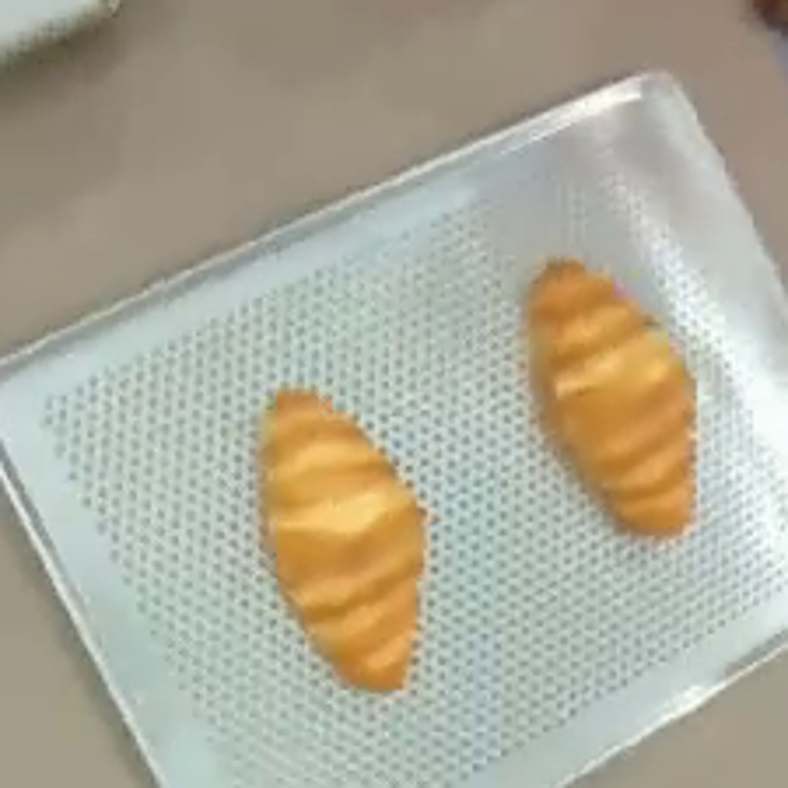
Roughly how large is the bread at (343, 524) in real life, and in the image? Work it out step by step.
Actual size ~ 12.0 cm
Edge pixels: (343, 415), (343, 677)
Size in pixels = 677 - 415 = 262 px
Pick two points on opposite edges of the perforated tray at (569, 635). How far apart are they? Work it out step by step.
Actual size ~ 30.8 cm
Edge pixels: (310, 219), (589, 769)
Size in pixels = sqrt((589 - 310)**2 + (769 - 219)**2) = 617 px
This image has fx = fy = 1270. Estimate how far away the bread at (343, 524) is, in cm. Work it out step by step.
Distance = focal length * actual size / size in pixels = 1270 * 12.0 / 262 = 58.2 cm
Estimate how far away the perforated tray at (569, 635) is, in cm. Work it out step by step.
Distance = focal length * actual size / size in pixels = 1270 * 30.8 / 617 = 63.4 cm
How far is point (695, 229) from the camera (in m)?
0.653
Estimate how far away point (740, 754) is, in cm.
65.3
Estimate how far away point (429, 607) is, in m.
0.616
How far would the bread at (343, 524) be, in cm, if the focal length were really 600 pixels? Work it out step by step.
Distance = focal length * actual size / size in pixels = 600 * 12.0 / 262 = 27.5 cm
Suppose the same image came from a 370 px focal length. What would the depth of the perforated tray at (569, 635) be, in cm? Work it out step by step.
Distance = focal length * actual size / size in pixels = 370 * 30.8 / 617 = 18.5 cm
